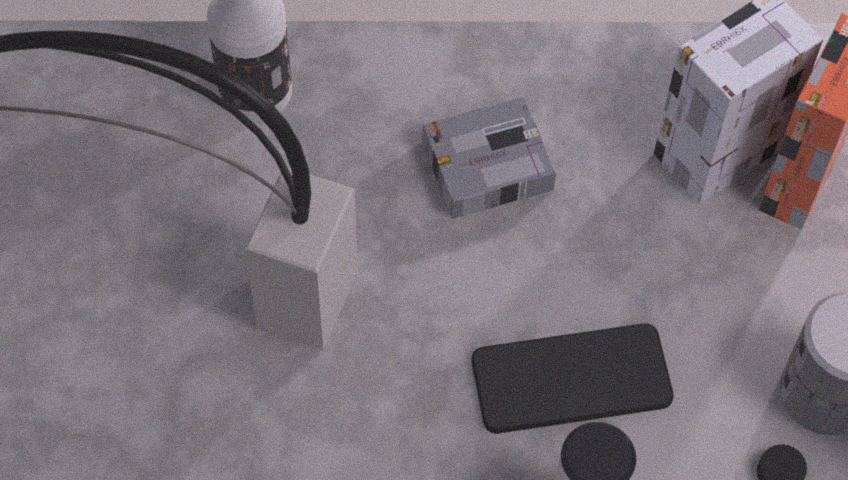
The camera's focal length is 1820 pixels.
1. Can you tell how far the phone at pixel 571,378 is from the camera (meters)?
That's 1.43m.
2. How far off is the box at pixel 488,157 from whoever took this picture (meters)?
About 1.50m.
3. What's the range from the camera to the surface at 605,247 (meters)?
1.50m from the camera.
